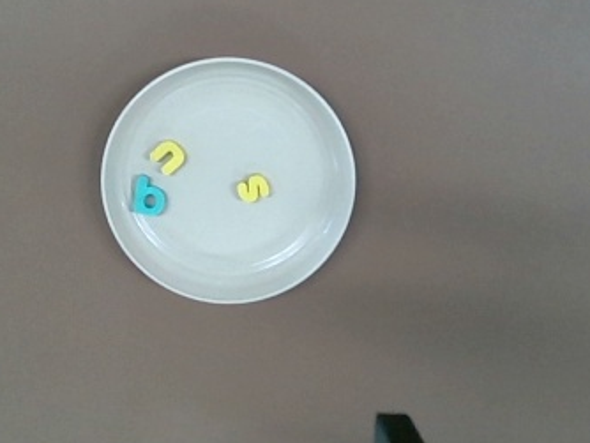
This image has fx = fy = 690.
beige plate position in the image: 239,256
